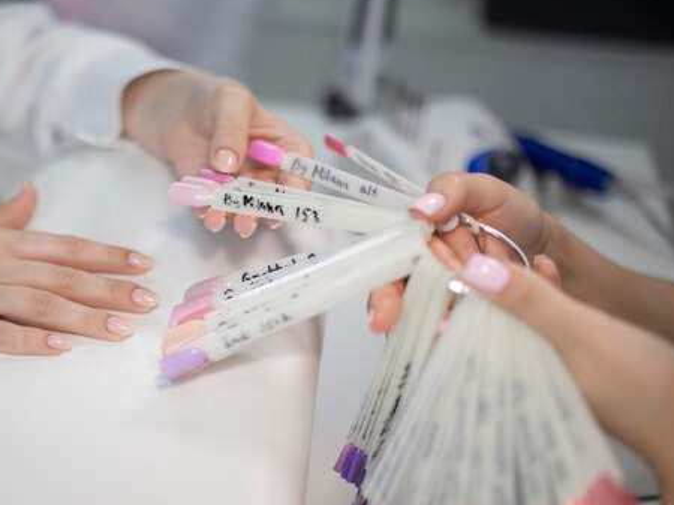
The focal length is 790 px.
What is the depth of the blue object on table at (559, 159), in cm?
78.1
